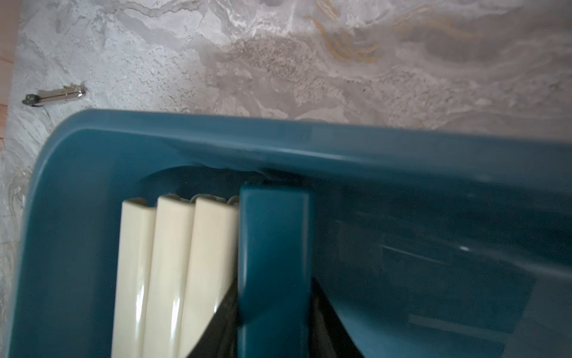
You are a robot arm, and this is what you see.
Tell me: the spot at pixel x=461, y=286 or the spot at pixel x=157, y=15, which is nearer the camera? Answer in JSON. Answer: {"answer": "spot at pixel x=461, y=286"}
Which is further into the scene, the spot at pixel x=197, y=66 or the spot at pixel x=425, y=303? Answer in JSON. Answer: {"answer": "spot at pixel x=197, y=66"}
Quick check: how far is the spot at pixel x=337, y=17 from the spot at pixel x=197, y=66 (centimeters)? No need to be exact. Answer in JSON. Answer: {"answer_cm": 10}
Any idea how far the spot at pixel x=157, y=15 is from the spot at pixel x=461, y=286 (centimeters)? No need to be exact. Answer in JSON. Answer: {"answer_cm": 27}
